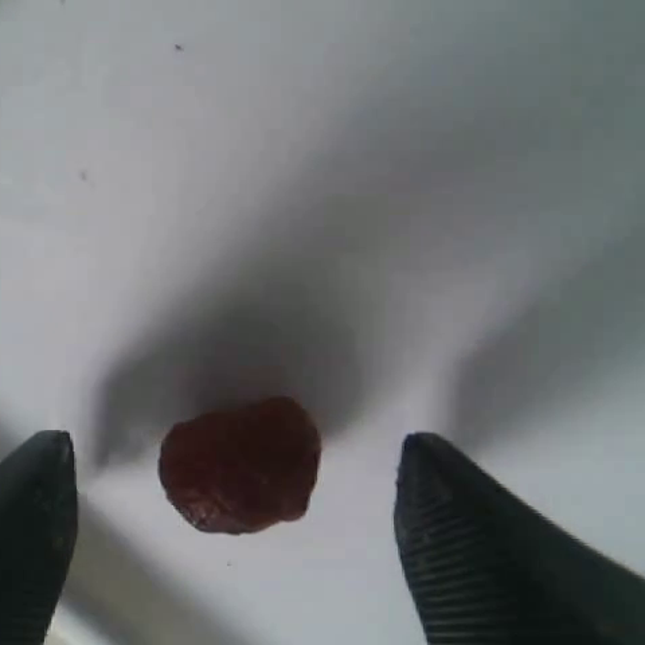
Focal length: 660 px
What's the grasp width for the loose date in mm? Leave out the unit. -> 29
